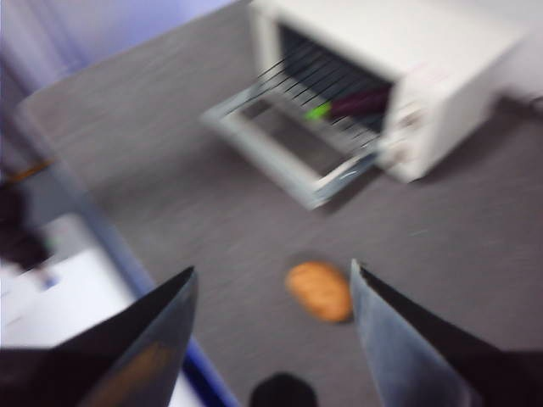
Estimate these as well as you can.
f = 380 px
[request] I'd like the distance from the camera to the oven at (x=424, y=51).
1: 523 millimeters 2: 180 millimeters 3: 367 millimeters 4: 257 millimeters
[reply] 1: 523 millimeters
[request] I'd like the distance from the camera to the table at (x=213, y=221).
1: 286 millimeters 2: 1339 millimeters 3: 132 millimeters 4: 619 millimeters
[reply] 4: 619 millimeters
[request] I'd like the distance from the camera to the spot at pixel (x=250, y=305).
1: 79 millimeters 2: 150 millimeters 3: 538 millimeters 4: 284 millimeters
[reply] 3: 538 millimeters
[request] I'd like the distance from the camera to the spot at pixel (x=137, y=131).
1: 739 millimeters 2: 1614 millimeters 3: 500 millimeters 4: 1092 millimeters
[reply] 1: 739 millimeters
